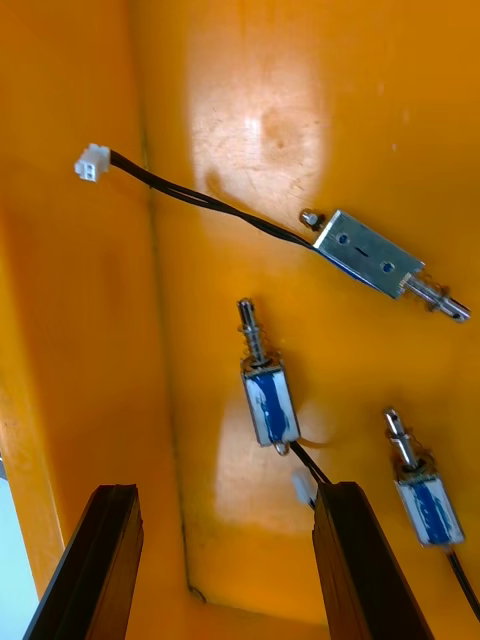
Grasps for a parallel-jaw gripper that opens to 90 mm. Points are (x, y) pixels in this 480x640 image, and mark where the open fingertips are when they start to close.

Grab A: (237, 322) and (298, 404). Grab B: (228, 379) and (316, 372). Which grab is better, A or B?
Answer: B

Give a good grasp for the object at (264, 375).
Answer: [[220, 371], [320, 355]]

